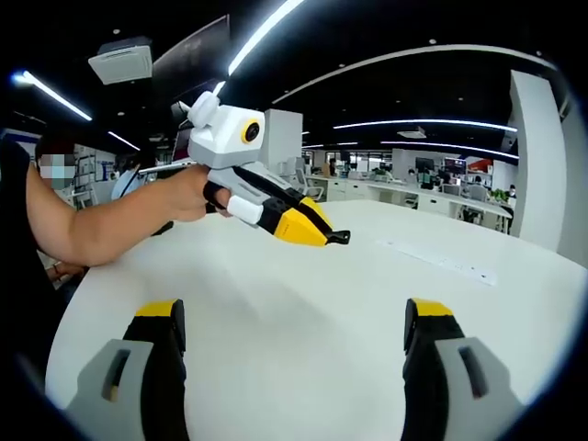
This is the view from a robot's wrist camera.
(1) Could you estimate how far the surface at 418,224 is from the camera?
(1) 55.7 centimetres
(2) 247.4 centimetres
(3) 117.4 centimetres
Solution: 1
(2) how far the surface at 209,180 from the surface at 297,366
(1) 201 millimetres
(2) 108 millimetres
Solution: 1
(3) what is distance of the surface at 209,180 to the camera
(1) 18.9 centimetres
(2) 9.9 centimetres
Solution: 1
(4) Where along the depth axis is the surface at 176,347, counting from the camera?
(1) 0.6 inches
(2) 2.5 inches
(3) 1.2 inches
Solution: 2
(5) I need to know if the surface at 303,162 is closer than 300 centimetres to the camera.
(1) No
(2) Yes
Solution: 1
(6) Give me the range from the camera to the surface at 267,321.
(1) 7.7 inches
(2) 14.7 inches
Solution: 1
